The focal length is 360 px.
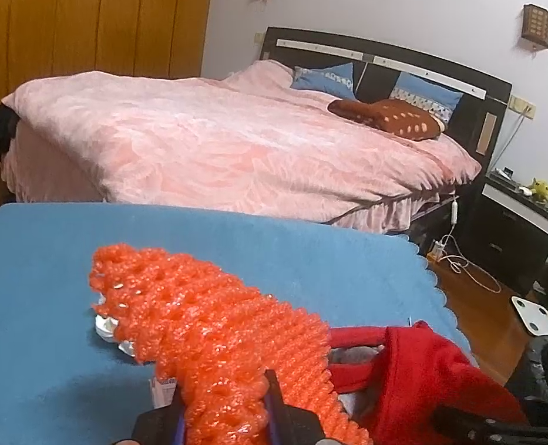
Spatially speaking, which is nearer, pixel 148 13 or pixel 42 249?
pixel 42 249

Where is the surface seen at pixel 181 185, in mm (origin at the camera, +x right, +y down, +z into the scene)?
(-144, -60, 556)

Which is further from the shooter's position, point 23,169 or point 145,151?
point 23,169

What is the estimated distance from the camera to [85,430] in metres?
0.169

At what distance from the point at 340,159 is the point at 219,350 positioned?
83.2 centimetres

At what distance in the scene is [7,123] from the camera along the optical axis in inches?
47.59

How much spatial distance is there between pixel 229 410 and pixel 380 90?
7.780 feet

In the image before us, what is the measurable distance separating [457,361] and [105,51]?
3227 millimetres

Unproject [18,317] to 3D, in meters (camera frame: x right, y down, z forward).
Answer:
(-0.210, 0.071, 0.235)

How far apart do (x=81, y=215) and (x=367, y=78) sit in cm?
225.9

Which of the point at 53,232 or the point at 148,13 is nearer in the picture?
the point at 53,232

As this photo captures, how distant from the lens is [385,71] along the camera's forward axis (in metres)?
2.165

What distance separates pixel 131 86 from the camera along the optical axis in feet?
4.815

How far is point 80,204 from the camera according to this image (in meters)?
0.433

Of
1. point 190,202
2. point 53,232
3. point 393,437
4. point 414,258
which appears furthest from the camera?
point 190,202

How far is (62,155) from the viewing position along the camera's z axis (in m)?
0.749

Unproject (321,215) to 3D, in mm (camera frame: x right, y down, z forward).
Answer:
(101, -17, 761)

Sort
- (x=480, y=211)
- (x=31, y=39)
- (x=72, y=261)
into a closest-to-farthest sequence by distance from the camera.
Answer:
1. (x=72, y=261)
2. (x=480, y=211)
3. (x=31, y=39)

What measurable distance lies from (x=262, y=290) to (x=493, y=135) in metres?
2.073

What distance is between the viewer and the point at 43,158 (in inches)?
35.17

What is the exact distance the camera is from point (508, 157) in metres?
1.807

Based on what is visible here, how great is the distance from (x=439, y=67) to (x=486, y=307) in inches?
57.30

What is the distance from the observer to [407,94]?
197.4 cm
